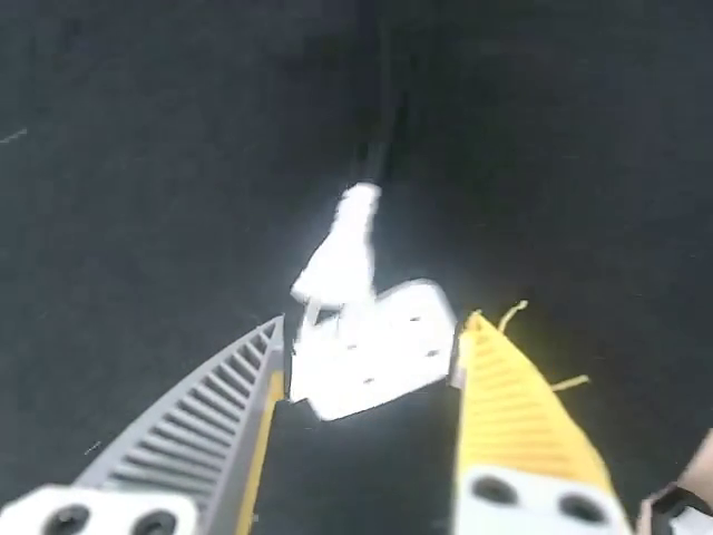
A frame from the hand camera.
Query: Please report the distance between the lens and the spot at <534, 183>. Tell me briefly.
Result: The spot at <534, 183> lies at roughly 18.2cm from the camera.
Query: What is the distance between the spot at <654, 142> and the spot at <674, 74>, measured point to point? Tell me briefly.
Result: The distance separating the spot at <654, 142> and the spot at <674, 74> is roughly 2.6cm.
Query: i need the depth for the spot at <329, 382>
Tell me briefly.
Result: From the lens, the spot at <329, 382> is about 16.9cm away.
